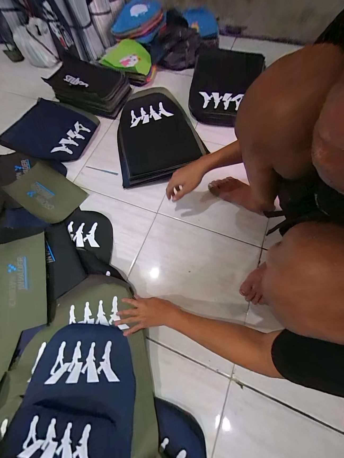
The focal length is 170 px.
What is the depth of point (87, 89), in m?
0.758
